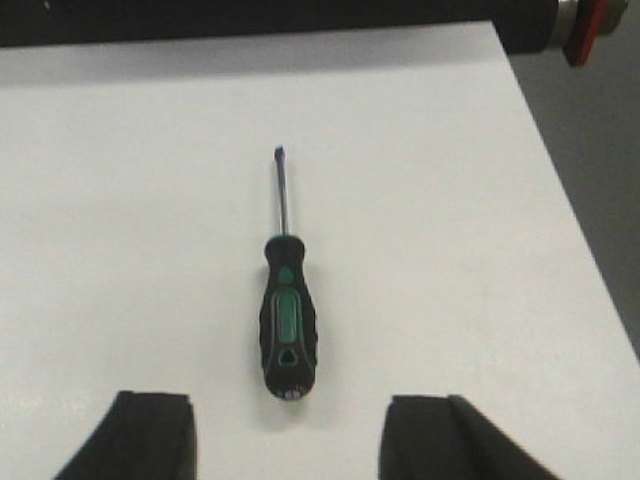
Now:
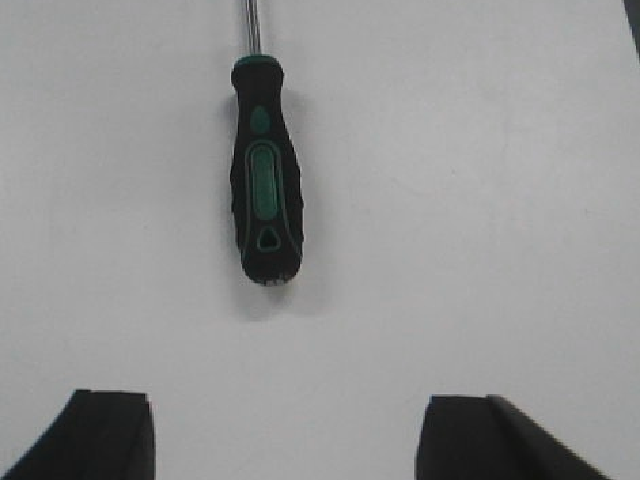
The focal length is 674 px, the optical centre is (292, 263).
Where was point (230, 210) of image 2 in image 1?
[257, 342]
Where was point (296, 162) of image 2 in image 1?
[313, 307]
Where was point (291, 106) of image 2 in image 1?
[311, 274]
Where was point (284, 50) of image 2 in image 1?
[307, 236]
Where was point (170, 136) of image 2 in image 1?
[214, 291]
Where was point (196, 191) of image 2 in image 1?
[231, 330]
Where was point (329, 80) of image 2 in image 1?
[342, 257]
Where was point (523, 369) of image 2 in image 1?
hidden
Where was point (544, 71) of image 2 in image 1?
[512, 255]
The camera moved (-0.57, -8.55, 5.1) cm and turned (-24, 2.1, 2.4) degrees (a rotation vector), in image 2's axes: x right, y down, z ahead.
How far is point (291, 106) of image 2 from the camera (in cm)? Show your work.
Same point in image 1: (311, 274)
Lens distortion: small
Without the rotation = (311, 274) rotated by (24, -2.1, -2.4) degrees = (281, -24)
Shift in y = -24 - 106 = -130 px
Pixels from centre = -24 - 263 = -287 px
Depth = (focal length * move down - pixels from centre * move ahead) / shift = (674 * (-8.55) - (-287) * 5.1) / (-130) = (-5762.7 - (-1463.7)) / (-130) = -4299 / (-130) = 33.1 cm
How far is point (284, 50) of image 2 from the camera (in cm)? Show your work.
Same point in image 1: (307, 236)
Lens distortion: small
Without the rotation = (307, 236) rotated by (24, -2.1, -2.4) degrees = (274, -70)
Shift in y = -70 - 50 = -120 px
Pixels from centre = -70 - 263 = -333 px
Depth = (focal length * move down - pixels from centre * move ahead) / shift = (674 * (-8.55) - (-333) * 5.1) / (-120) = (-5762.7 - (-1698.3)) / (-120) = -4064.4 / (-120) = 33.9 cm
